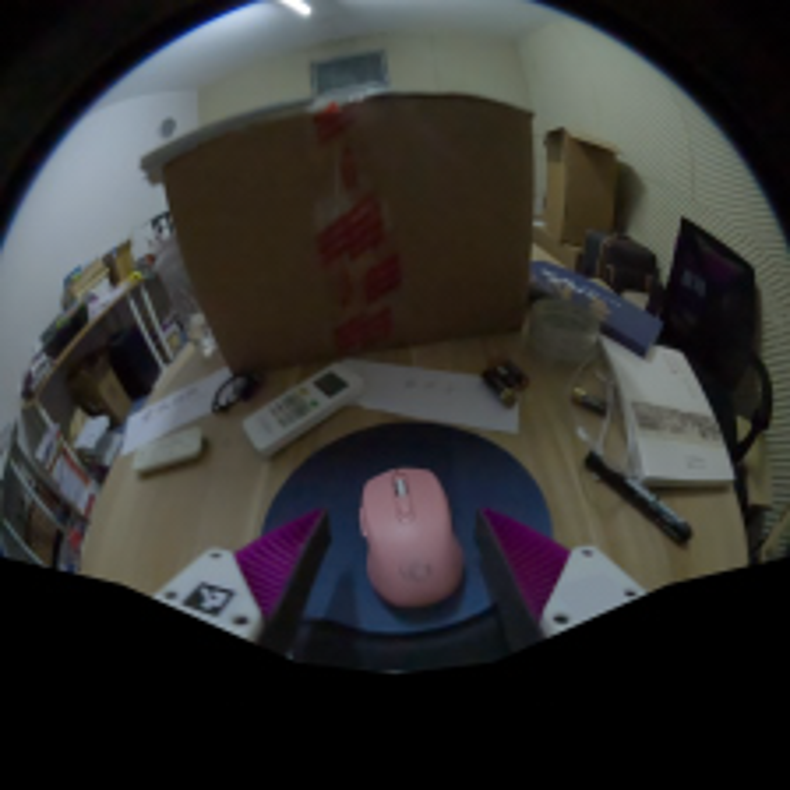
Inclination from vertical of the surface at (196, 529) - 90°
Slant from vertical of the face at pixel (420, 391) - 89°
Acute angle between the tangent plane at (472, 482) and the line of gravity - 89°
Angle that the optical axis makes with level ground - 42°
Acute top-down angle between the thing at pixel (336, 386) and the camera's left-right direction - 43°
